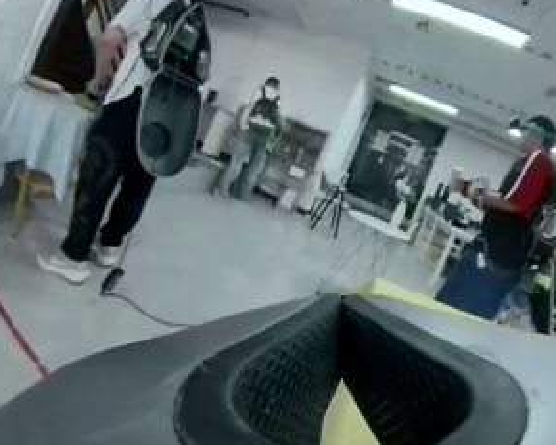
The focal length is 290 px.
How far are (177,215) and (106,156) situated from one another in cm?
144.7

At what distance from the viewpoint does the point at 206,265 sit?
2061mm

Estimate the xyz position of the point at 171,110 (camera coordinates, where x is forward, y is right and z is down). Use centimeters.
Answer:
(123.4, -49.3, -48.2)

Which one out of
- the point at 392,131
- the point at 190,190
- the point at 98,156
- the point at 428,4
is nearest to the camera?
the point at 98,156

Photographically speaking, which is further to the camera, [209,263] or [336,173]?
[336,173]

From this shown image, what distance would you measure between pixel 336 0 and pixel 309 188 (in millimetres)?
2592

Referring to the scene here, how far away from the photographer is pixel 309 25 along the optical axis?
363.4cm

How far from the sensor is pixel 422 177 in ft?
15.392

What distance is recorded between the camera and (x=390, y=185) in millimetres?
4864

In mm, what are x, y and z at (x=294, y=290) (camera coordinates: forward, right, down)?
(2182, 112, 502)

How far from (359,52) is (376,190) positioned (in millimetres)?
2403

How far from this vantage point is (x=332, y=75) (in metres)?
3.835

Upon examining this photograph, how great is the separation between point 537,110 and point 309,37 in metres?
3.708

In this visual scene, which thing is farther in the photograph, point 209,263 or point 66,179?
point 209,263

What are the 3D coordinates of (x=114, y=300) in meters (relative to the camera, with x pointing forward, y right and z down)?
(1.374, -0.782, 0.389)

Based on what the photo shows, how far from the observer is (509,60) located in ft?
7.513

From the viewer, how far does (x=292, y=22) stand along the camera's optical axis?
12.653 feet

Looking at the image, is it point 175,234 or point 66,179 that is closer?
point 66,179

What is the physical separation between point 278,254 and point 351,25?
3242 millimetres

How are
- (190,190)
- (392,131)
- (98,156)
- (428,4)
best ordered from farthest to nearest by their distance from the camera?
(392,131)
(190,190)
(428,4)
(98,156)

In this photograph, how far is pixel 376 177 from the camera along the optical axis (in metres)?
4.894

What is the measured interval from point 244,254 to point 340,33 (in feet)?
11.607

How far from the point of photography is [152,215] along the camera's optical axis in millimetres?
2391
